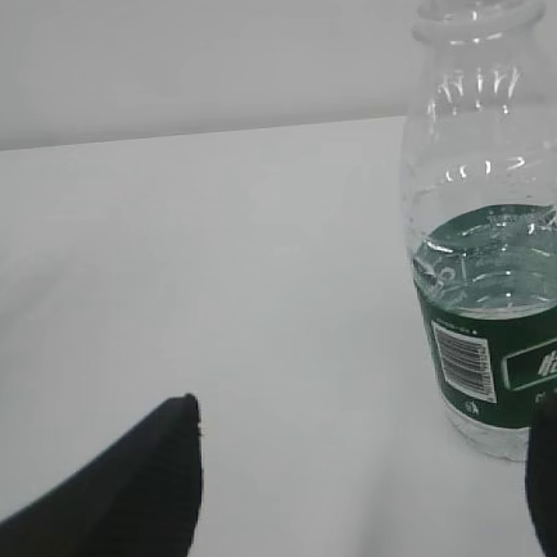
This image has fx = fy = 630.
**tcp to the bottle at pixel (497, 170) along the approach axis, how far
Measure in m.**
0.069 metres

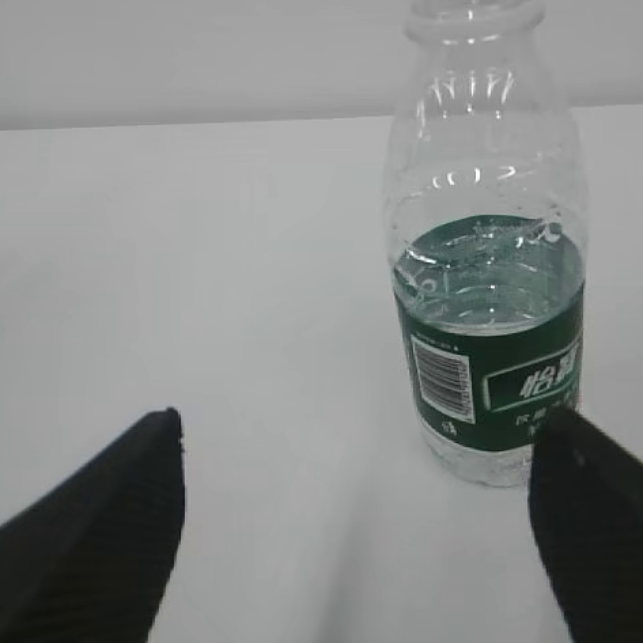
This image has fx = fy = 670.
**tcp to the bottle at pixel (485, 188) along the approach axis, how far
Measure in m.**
0.067 metres

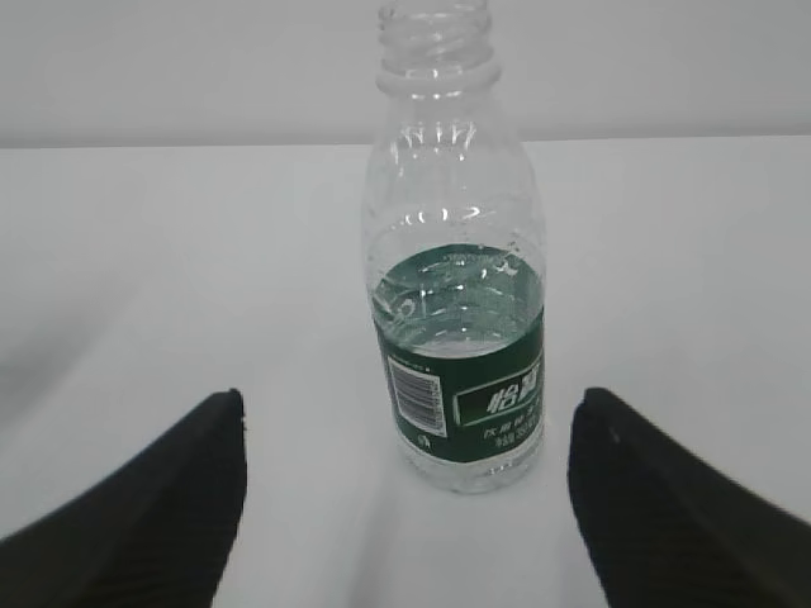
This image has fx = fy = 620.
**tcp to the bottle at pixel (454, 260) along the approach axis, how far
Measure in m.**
0.067 metres

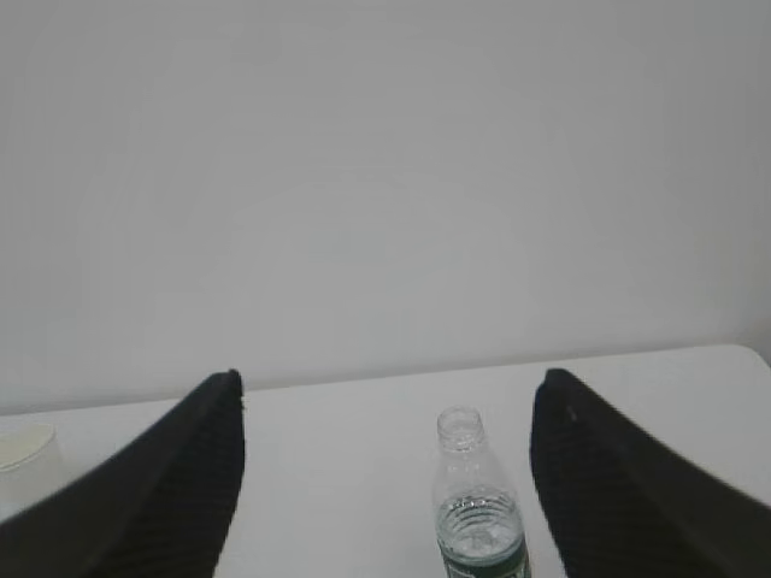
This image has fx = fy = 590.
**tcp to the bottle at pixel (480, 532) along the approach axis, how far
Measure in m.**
0.179 metres

